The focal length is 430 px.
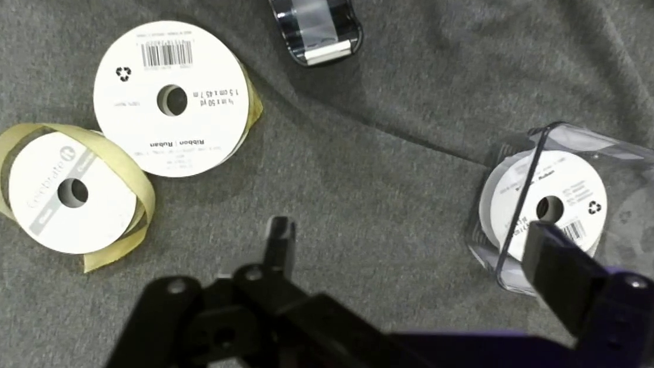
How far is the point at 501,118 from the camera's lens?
0.315 m

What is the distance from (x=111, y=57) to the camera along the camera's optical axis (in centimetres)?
28.6

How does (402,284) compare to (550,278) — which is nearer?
(550,278)

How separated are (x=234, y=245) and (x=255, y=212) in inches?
1.19

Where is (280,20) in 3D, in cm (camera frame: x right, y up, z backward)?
(-2.6, 9.2, -24.6)

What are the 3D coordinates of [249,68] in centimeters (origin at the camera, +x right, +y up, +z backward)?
(-5.5, 8.2, -30.6)

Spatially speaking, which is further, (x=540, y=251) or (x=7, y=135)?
(x=7, y=135)

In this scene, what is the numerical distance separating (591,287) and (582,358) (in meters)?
0.054

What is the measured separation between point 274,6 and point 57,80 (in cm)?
17.2

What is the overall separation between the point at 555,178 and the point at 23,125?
1.191ft

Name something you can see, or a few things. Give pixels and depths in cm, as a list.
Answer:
- small spool (65, 218): 29.8 cm

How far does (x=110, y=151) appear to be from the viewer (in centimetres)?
28.7

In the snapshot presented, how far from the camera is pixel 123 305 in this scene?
1.088ft

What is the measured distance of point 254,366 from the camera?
113 mm

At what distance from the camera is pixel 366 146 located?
31.7cm

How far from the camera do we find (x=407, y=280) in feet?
1.090

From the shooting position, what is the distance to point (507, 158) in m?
0.312
